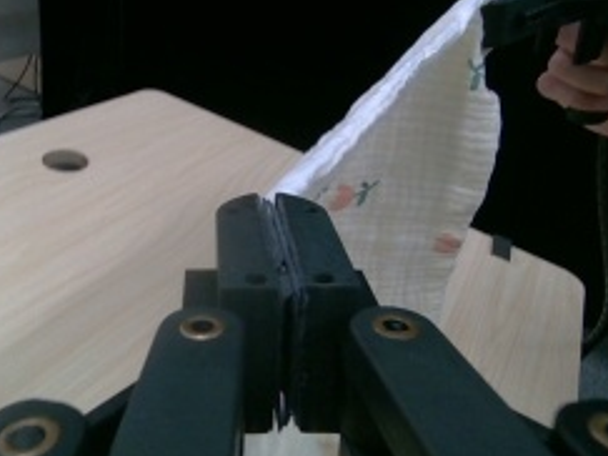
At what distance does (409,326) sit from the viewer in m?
0.075

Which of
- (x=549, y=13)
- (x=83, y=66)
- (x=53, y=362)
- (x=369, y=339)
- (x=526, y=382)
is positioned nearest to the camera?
(x=369, y=339)

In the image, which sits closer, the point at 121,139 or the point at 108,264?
the point at 108,264

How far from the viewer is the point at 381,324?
7.4 centimetres

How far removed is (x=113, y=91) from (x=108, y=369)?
1.271 m

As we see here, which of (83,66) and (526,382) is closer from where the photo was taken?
(526,382)

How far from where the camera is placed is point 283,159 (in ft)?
2.252

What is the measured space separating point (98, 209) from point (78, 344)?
0.169 metres

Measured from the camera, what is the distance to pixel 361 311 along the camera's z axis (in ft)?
0.252

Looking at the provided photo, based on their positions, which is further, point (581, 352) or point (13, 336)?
point (581, 352)

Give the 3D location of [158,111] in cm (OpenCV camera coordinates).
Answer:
(-19.5, -15.7, 70.6)

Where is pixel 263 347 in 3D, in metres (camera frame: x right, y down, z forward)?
(-0.006, 0.018, 0.081)

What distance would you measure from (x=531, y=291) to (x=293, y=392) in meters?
0.551

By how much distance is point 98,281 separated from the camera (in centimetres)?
41.9

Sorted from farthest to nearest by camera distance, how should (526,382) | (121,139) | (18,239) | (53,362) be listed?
(121,139), (526,382), (18,239), (53,362)

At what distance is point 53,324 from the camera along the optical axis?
14.59 inches

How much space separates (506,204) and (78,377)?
50.29 inches

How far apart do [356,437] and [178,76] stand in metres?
1.480

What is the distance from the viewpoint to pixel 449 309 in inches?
20.53

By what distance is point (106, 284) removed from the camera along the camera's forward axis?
418 millimetres

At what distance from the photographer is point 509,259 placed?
2.051 feet

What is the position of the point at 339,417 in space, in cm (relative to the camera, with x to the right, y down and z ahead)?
(0.5, 2.7, 8.1)
